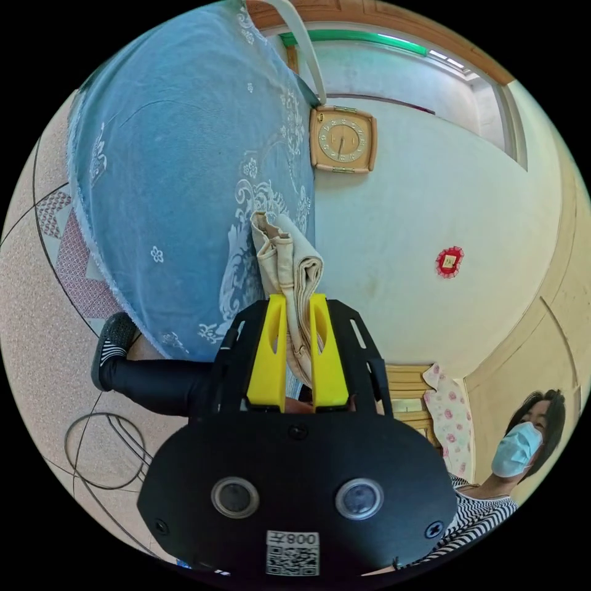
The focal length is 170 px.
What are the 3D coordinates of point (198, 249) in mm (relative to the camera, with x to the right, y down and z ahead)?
(-137, -71, 207)

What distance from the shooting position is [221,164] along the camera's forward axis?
0.194 m

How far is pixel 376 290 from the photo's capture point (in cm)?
145.9

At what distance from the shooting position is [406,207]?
38.03 inches

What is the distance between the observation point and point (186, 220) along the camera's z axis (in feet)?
0.575

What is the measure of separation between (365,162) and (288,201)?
70.7 cm

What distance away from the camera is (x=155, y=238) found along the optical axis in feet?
0.543

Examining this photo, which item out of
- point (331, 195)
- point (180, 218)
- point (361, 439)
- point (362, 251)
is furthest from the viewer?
point (362, 251)

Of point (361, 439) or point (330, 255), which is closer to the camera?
point (361, 439)

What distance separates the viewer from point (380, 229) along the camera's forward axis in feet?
3.654

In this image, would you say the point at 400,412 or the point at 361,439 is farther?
the point at 400,412

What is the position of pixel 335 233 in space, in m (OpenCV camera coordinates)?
(0.272, -0.507, 1.201)

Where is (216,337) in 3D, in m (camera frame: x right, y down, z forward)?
(-0.158, 0.068, 0.305)

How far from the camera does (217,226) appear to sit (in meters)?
0.225

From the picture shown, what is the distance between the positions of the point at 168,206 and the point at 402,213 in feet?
4.359

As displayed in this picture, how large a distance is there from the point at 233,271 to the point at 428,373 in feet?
8.853

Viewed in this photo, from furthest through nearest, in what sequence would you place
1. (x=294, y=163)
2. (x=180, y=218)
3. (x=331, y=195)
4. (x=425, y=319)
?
(x=425, y=319), (x=331, y=195), (x=294, y=163), (x=180, y=218)

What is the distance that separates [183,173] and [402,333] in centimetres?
211.5

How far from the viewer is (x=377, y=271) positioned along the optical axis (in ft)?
4.374

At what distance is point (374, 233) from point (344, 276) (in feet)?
1.456

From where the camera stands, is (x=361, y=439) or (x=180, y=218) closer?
(x=361, y=439)

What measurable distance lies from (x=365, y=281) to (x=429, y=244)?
618 millimetres

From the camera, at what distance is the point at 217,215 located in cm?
22.1
